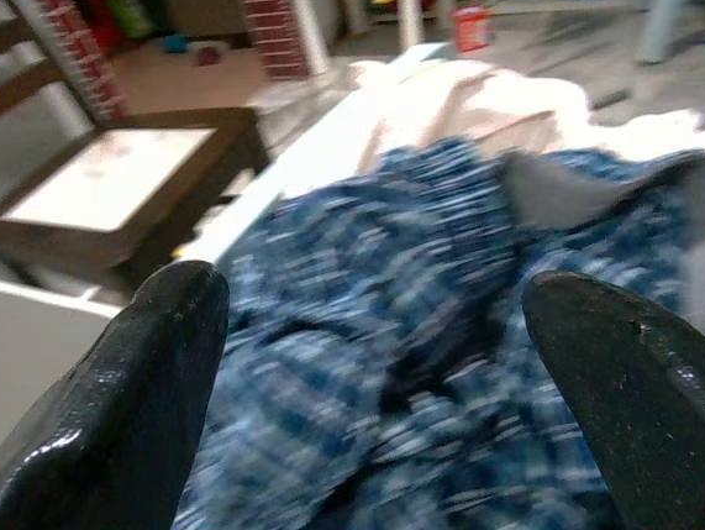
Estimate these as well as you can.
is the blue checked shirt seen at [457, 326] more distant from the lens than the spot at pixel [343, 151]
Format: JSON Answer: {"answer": false}
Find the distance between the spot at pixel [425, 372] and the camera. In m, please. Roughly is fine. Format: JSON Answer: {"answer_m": 0.21}
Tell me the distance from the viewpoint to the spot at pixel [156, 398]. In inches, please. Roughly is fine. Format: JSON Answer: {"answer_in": 3}
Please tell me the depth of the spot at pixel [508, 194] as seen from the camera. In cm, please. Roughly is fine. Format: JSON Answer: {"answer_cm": 24}
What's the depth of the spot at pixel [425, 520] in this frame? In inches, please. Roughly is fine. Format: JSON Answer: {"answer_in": 7}
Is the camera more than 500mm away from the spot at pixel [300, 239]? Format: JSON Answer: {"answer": false}
